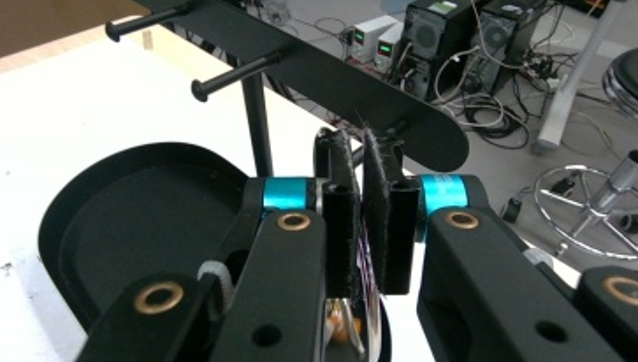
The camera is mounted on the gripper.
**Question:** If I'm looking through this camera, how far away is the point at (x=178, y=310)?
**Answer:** ~5.5 centimetres

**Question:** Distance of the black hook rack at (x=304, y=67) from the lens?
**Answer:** ~16.0 centimetres

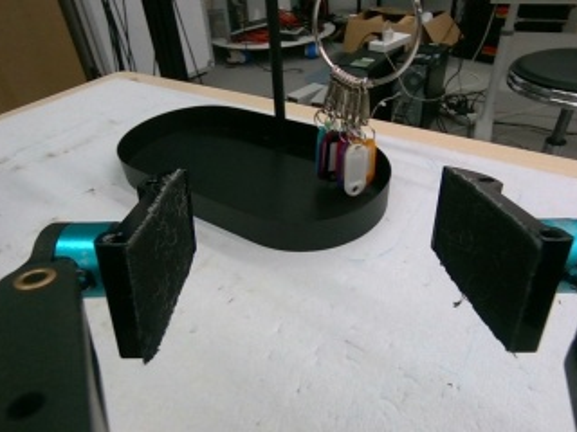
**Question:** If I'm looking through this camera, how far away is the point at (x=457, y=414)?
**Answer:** ~20.4 centimetres

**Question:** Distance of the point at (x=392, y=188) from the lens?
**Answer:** ~36.9 centimetres

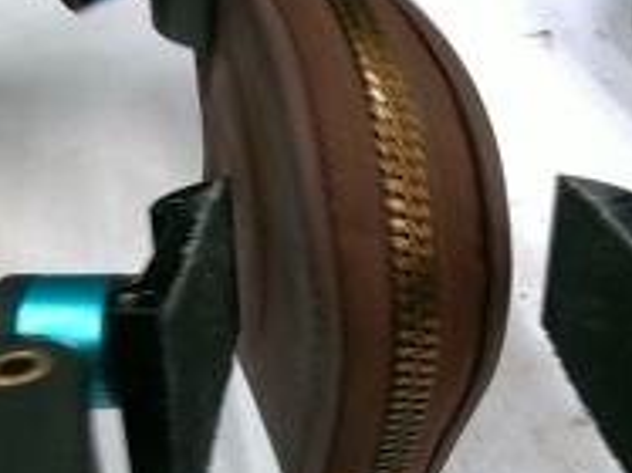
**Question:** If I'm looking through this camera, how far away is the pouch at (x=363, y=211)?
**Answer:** ~11.0 centimetres

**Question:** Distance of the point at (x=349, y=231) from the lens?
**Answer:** ~11.0 centimetres

